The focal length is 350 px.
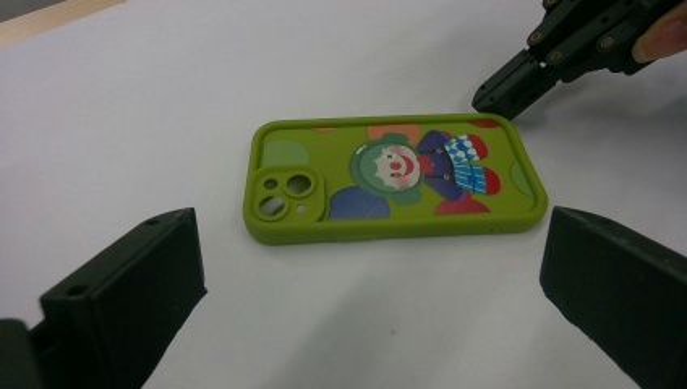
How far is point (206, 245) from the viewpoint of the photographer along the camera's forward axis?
0.573 ft

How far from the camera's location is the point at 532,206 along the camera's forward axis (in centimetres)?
17.8

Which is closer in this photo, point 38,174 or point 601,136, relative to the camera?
point 38,174

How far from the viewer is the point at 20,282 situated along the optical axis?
162mm

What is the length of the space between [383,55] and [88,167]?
21.6cm

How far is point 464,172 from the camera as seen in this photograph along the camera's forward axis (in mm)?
190

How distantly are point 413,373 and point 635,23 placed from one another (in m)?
0.185

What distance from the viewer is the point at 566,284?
3.15 inches

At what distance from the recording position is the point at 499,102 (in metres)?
0.209

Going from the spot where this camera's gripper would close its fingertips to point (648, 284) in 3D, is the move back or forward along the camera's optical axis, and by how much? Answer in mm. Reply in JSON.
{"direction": "back", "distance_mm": 53}

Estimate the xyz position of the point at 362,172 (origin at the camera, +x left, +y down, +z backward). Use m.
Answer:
(-0.010, -0.012, -0.190)

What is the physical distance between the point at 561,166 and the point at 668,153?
0.071 meters

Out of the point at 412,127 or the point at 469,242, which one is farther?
the point at 412,127

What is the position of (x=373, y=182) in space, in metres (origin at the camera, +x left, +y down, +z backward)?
(-0.016, -0.007, -0.186)

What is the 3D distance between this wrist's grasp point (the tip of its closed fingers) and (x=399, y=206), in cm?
6.6

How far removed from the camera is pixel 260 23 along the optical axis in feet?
0.995

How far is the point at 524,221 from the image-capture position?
17.5cm

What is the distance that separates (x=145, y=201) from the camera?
0.190m

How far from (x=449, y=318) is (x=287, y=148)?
0.122 metres

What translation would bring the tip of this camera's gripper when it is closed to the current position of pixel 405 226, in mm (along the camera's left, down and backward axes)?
(-21, 8, -59)

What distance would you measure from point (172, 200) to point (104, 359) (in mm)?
143

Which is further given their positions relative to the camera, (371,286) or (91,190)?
(91,190)

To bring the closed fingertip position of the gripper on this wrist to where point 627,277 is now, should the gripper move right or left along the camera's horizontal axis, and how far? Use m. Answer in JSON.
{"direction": "right", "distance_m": 0.043}

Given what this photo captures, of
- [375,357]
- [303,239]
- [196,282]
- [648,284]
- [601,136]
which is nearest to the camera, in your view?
[648,284]

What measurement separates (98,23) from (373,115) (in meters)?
0.260

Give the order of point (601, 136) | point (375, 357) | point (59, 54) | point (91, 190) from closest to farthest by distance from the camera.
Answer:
point (375, 357)
point (91, 190)
point (601, 136)
point (59, 54)

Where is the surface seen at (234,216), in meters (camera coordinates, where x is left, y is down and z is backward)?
(0.058, 0.011, -0.185)
